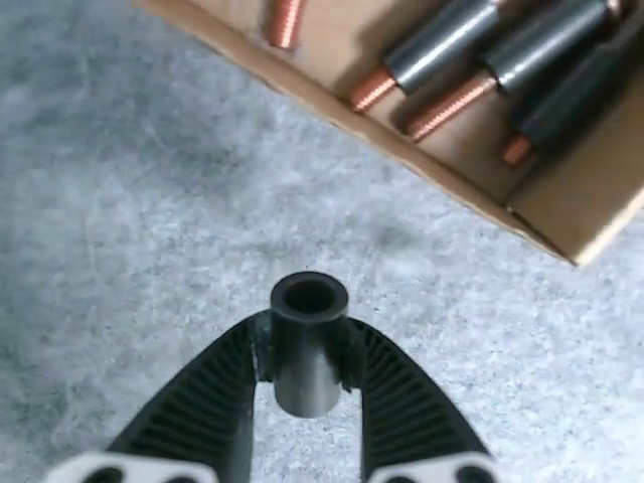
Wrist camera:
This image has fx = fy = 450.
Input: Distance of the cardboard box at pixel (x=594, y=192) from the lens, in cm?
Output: 13.6
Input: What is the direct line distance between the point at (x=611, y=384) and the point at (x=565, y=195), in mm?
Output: 110
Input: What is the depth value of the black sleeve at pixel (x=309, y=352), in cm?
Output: 10.4
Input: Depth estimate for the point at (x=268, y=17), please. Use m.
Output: 0.152
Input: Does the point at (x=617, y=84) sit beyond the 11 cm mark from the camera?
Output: yes
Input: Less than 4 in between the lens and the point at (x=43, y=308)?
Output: no
